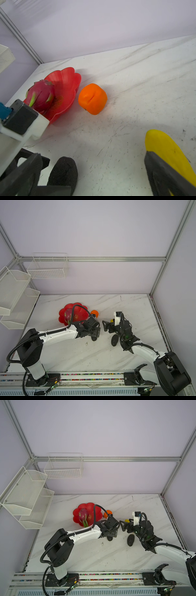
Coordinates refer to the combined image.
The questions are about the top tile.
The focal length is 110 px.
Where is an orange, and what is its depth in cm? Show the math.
Pixel: (92, 98)
Opposite edges: (81, 89), (103, 107)
Span in pixels = √((103 - 81)² + (107 - 89)²) = 28 px
Real span ≈ 7.2 cm
Distance = focal length · real span / span in pixels = 110 · 7.2 / 28 = 28.3 cm
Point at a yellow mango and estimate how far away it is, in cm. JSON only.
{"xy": [166, 149], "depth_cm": 15.5}
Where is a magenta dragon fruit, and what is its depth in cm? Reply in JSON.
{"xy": [40, 94], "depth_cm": 36.4}
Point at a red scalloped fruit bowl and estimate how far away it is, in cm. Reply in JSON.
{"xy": [67, 79], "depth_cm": 44.2}
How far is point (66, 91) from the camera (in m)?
0.433
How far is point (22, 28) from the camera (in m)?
0.650
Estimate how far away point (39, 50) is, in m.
0.730
